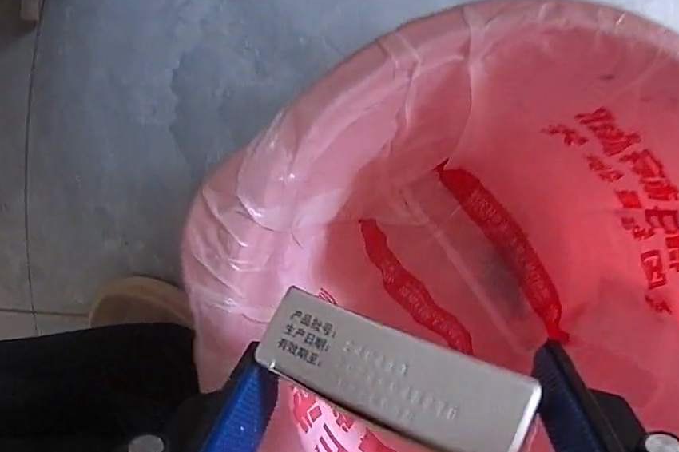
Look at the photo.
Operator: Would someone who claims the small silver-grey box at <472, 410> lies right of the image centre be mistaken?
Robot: no
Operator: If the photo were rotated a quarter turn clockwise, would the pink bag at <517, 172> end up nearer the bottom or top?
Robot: bottom
